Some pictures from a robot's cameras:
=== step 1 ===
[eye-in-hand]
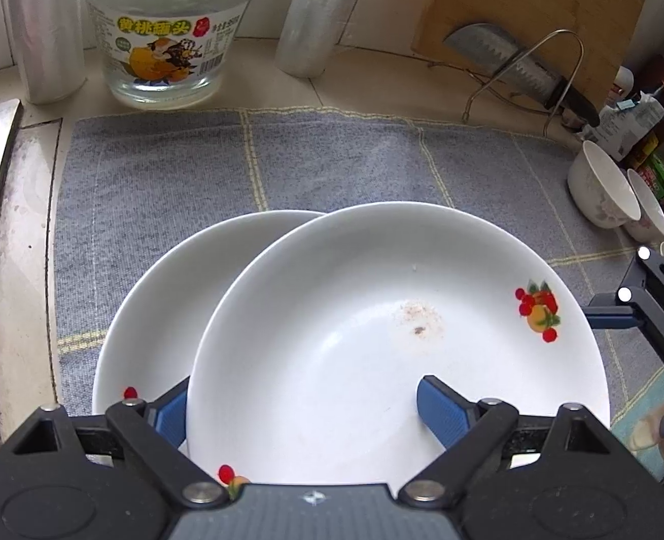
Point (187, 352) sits 14.5 centimetres from the camera.
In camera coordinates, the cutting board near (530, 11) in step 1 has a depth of 27.0 centimetres.
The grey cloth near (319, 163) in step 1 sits 25.0 centimetres from the camera.
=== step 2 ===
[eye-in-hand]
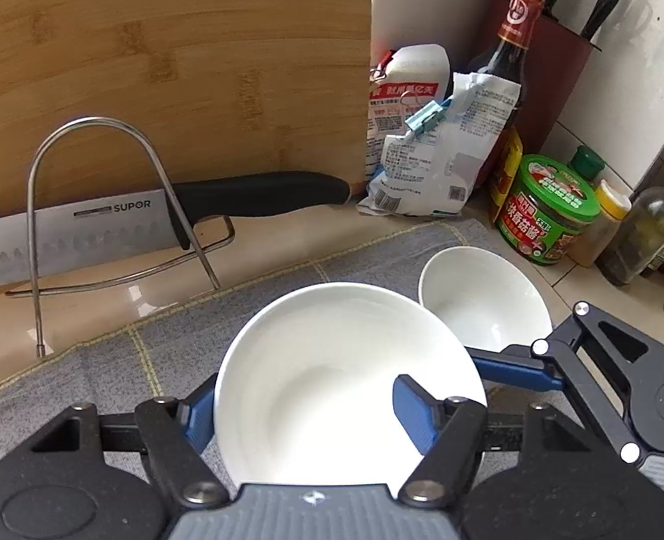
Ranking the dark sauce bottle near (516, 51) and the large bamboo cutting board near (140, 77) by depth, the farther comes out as the dark sauce bottle.
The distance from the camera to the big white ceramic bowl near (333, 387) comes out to 15.7 centimetres.
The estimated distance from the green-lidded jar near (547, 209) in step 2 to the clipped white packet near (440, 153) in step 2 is 12.0 centimetres.
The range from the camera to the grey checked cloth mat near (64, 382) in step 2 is 19.4 centimetres.
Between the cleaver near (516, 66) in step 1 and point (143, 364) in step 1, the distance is 40.2 centimetres.
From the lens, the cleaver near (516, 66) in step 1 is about 31.2 centimetres away.
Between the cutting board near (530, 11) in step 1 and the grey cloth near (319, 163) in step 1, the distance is 27.7 centimetres.
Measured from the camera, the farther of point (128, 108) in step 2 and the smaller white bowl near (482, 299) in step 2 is the smaller white bowl near (482, 299) in step 2.
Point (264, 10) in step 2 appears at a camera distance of 18.9 centimetres.
